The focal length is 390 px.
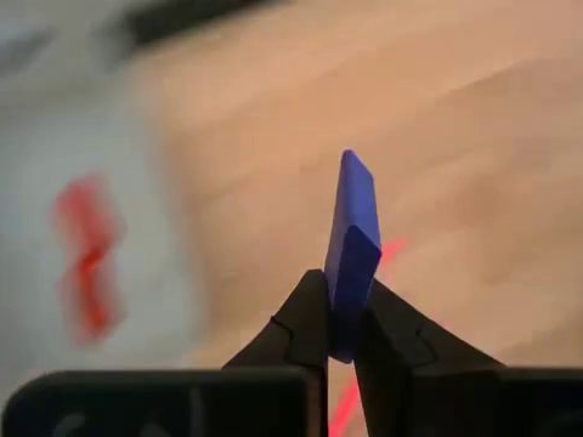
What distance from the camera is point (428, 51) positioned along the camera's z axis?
0.301 m

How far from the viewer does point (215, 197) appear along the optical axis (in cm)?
27.7

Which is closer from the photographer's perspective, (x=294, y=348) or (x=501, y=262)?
(x=294, y=348)

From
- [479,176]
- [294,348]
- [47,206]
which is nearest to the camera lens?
[294,348]

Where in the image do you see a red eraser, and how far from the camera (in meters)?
(86, 248), 0.267 meters

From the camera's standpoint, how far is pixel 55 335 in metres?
0.259

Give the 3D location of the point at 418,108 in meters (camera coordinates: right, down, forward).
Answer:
(0.096, -0.083, 0.295)

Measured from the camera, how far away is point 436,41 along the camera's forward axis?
30.2 cm

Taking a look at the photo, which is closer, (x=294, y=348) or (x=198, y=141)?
(x=294, y=348)

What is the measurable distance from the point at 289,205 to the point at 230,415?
0.245m

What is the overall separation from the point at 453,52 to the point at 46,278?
1.104 ft

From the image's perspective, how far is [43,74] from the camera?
10.96 inches

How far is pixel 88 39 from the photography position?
283mm

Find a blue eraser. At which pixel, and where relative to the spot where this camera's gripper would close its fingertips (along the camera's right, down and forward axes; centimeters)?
[350,248], offset (-0.2, -1.5, -3.7)

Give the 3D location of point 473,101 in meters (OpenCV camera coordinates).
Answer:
(0.140, -0.090, 0.299)

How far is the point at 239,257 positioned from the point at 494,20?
27.4 cm

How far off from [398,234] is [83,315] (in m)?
0.223

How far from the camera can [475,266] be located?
11.14 inches

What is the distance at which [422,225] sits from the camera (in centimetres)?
28.4
